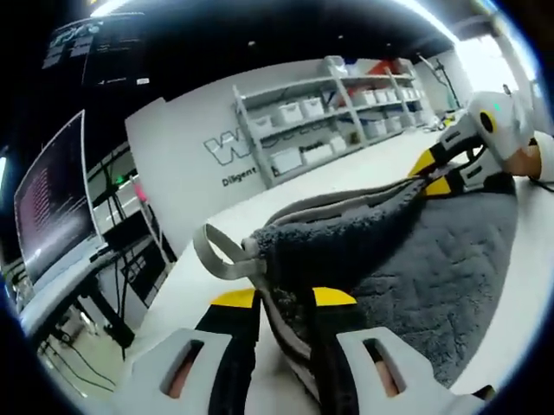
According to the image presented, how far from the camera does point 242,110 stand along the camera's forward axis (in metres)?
1.90

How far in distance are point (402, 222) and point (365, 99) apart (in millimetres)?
3117

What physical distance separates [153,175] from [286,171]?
6.417ft

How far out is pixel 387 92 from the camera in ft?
8.12

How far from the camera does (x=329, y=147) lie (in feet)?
8.41

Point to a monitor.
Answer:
[53,207]

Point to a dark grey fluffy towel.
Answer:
[415,269]

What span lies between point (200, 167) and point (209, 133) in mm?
526

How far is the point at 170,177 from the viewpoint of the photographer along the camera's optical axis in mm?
2320

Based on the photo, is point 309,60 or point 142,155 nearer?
point 142,155

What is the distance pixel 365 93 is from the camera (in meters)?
2.37

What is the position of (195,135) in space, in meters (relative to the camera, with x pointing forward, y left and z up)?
(2.380, 1.264, 1.069)

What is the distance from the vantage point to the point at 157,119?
6.955 ft

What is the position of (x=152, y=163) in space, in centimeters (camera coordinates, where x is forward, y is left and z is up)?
(219.0, 188.5, 64.0)

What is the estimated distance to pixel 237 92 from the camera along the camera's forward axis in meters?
1.86

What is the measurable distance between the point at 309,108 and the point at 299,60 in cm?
155.9

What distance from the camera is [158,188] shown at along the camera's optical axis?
7.432 feet

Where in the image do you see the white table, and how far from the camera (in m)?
(194,290), 0.257 m

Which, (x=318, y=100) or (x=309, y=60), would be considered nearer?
(x=318, y=100)
